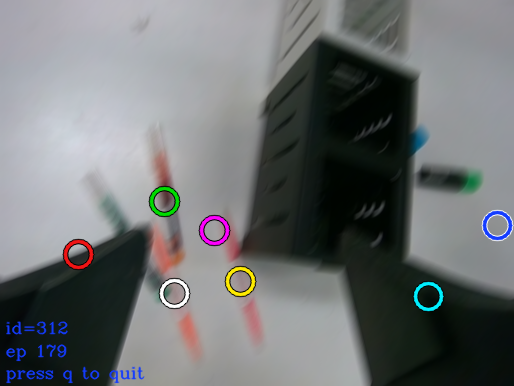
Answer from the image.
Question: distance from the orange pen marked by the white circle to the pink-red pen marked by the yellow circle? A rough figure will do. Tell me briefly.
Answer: My estimate is 7 cm.

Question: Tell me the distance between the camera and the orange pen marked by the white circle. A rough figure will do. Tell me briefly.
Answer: Maybe 31 cm.

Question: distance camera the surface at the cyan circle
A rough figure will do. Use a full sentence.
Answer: The surface at the cyan circle sits about 7 cm away.

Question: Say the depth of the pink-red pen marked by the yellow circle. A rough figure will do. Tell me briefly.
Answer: Looks like 33 cm.

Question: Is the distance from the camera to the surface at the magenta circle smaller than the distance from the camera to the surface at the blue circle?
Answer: Yes.

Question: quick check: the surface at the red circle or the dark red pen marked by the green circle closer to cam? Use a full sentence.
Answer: The nearer one is the surface at the red circle.

